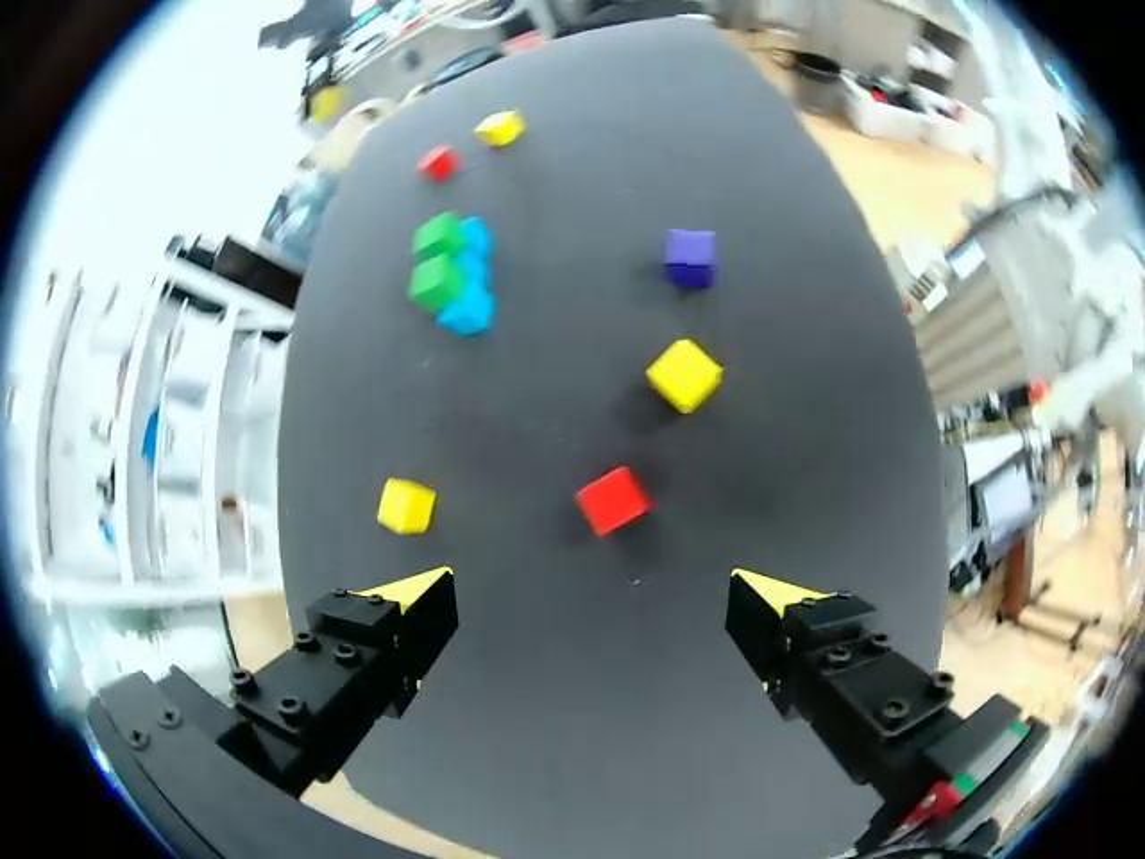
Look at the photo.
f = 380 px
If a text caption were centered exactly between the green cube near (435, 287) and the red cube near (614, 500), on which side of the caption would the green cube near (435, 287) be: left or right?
left
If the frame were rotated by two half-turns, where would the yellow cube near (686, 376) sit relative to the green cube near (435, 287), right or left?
right
